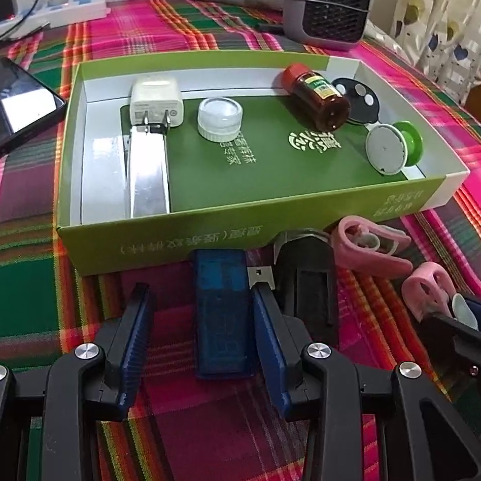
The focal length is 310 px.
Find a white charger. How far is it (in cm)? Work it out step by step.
Location: (156, 93)
Edges: (130, 100), (182, 100)
Size in pixels = 182 - 130 = 52 px
Real size ~ 3.1 cm
Distance = focal length * real size / size in pixels = 310 * 3.1 / 52 = 18.5 cm
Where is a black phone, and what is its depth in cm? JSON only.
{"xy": [6, 107], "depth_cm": 19.9}
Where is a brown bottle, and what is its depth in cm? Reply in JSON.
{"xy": [322, 102], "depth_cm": 18.9}
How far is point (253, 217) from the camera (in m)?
0.122
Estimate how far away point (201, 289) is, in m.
0.118
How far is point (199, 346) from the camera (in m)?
0.106
